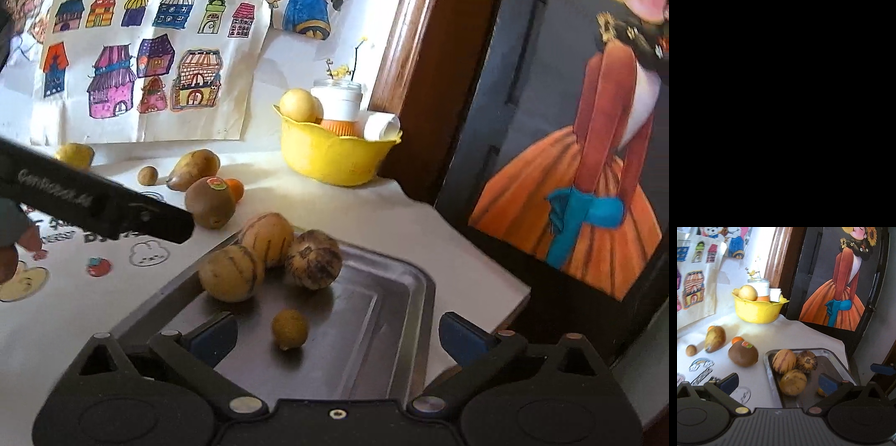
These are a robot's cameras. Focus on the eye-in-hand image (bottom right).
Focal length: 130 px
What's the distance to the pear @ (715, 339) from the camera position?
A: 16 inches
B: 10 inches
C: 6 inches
B
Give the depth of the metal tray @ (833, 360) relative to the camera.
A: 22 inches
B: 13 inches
B
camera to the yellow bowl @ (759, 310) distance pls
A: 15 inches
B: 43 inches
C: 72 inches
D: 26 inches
A
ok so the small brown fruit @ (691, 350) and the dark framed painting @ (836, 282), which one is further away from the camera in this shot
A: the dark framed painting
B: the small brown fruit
A
